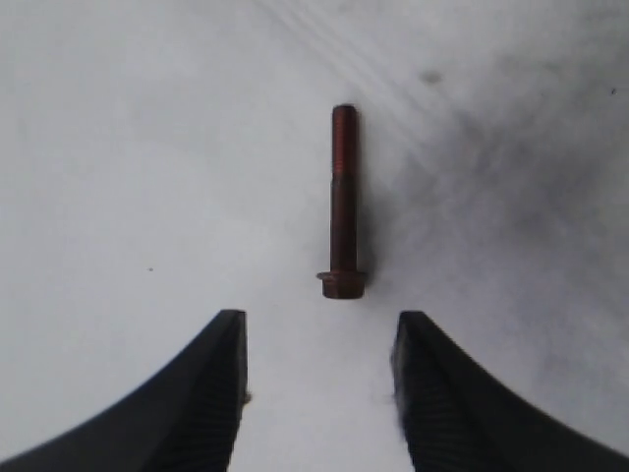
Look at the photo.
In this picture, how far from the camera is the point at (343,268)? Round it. 18 cm from the camera.
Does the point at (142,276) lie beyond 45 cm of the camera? No.
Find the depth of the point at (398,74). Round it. That's 18 cm.
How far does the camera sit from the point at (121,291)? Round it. Around 24 cm.
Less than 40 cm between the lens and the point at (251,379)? Yes.
